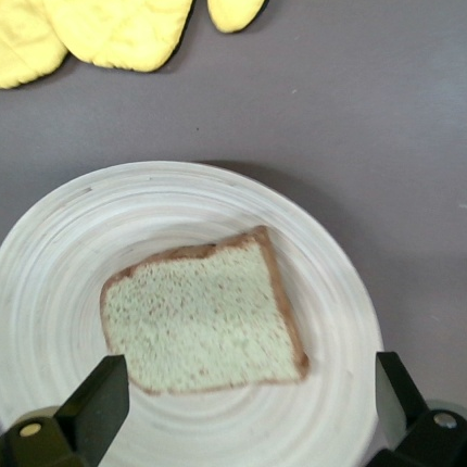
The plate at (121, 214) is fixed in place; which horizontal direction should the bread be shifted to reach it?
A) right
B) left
B) left
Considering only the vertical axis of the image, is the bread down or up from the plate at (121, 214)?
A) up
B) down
B) down
